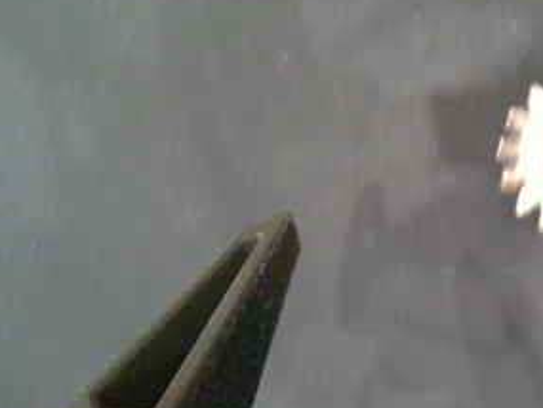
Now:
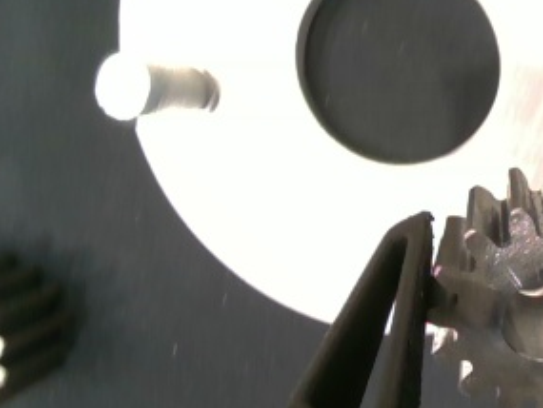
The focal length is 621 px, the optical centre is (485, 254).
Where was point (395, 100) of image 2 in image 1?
out of view
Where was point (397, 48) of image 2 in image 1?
out of view
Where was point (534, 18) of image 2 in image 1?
out of view
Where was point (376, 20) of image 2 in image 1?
out of view
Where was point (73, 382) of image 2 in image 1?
out of view
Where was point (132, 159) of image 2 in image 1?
out of view
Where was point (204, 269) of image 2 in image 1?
out of view
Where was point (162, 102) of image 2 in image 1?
out of view
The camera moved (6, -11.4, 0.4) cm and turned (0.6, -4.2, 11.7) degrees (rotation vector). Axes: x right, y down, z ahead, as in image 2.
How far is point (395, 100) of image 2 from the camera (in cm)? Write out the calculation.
Match in image 1: out of view, so can't triangulate
Depth ≈ 15.5 cm
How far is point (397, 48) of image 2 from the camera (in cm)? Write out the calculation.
Match in image 1: out of view, so can't triangulate
Depth ≈ 15.2 cm
